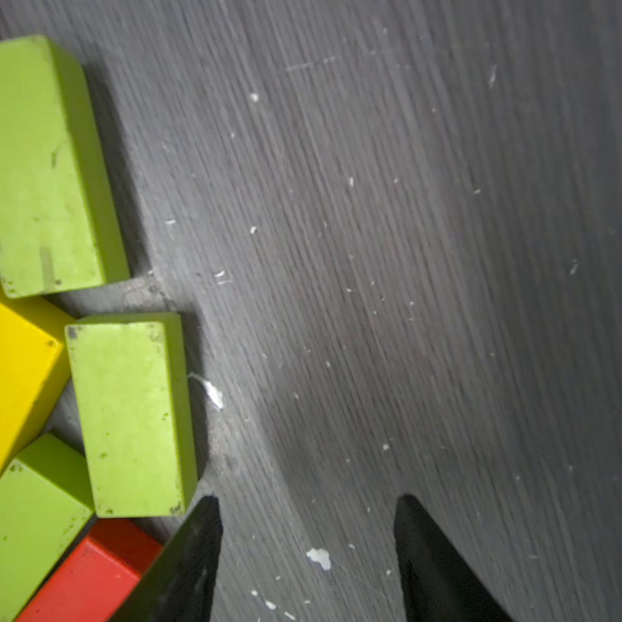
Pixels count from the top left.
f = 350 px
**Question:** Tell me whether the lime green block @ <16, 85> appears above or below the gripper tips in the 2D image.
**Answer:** Above.

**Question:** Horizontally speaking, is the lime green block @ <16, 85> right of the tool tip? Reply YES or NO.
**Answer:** NO.

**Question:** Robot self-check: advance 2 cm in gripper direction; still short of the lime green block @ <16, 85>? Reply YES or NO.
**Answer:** YES.

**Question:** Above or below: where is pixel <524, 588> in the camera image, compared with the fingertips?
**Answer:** Below.

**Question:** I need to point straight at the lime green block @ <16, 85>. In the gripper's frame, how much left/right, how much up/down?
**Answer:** 7.7 cm to the left and 9.7 cm up.

